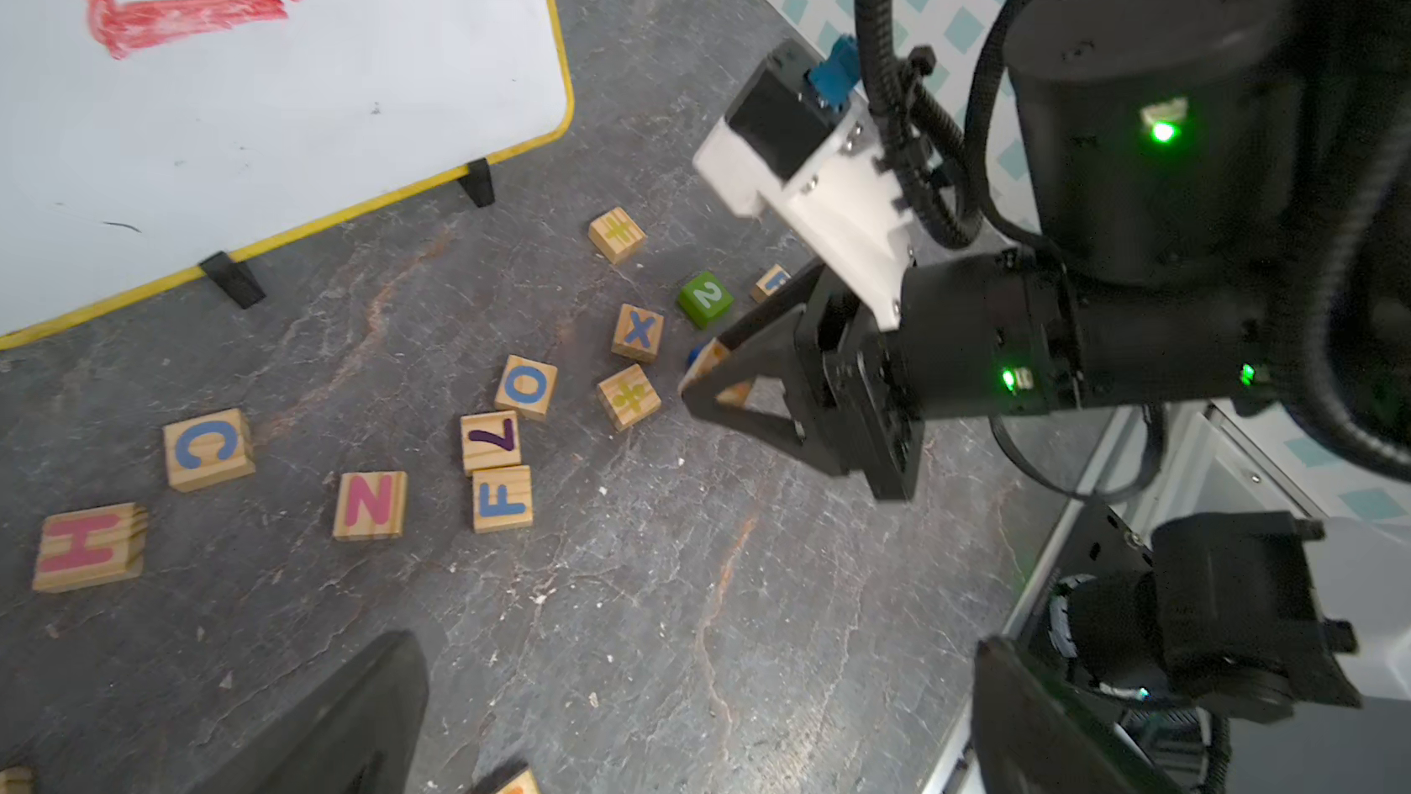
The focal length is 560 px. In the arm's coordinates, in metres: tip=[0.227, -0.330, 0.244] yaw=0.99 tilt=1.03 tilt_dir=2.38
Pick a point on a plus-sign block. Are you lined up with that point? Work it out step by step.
Plus-sign block: at (631, 400)
Going straight down, the gripper lands at: (555, 694)
Error right in the image ≈ 0.028 m
Error up in the image ≈ 0.151 m
Image right, in the arm's axes = (cos(yaw), sin(yaw)) = (cos(0.99), sin(0.99)) = (0.549, 0.836)
Image up, in the arm's axes = (-sin(yaw), cos(yaw)) = (-0.836, 0.549)
Move = error right × image right + error up × image up = 0.028 × (0.549, 0.836) + 0.151 × (-0.836, 0.549) = (-0.111, 0.106) m
Goal = tip + move = (0.227, -0.330) + (-0.111, 0.106) = (0.116, -0.224) m
Length of the move = √((-0.111)² + 0.106²) = 0.153 m
Lined up (within 0.02 m)? 0.153 ≥ 0.02, so no
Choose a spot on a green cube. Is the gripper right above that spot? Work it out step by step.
Green cube: at (704, 299)
Going straight down, the gripper lands at: (555, 694)
Error right in the image ≈ 0.076 m
Error up in the image ≈ 0.233 m
Image right, in the arm's axes = (cos(yaw), sin(yaw)) = (cos(0.99), sin(0.99)) = (0.549, 0.836)
Image up, in the arm's axes = (-sin(yaw), cos(yaw)) = (-0.836, 0.549)
Move = error right × image right + error up × image up = 0.076 × (0.549, 0.836) + 0.233 × (-0.836, 0.549) = (-0.153, 0.191) m
Goal = tip + move = (0.227, -0.330) + (-0.153, 0.191) = (0.074, -0.139) m
Length of the move = √((-0.153)² + 0.191²) = 0.245 m
Lined up (within 0.02 m)? 0.245 ≥ 0.02, so no
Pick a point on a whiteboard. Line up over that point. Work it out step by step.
Whiteboard: at (189, 57)
Going straight down, the gripper lands at: (555, 694)
Error right in the image ≈ -0.215 m
Error up in the image ≈ 0.248 m
Image right, in the arm's axes = (cos(yaw), sin(yaw)) = (cos(0.99), sin(0.99)) = (0.549, 0.836)
Image up, in the arm's axes = (-sin(yaw), cos(yaw)) = (-0.836, 0.549)
Move = error right × image right + error up × image up = -0.215 × (0.549, 0.836) + 0.248 × (-0.836, 0.549) = (-0.325, -0.044) m
Goal = tip + move = (0.227, -0.330) + (-0.325, -0.044) = (-0.098, -0.374) m
Length of the move = √((-0.325)² + (-0.044)²) = 0.328 m
Lined up before moving (within 0.02 m)? 0.328 ≥ 0.02, so no
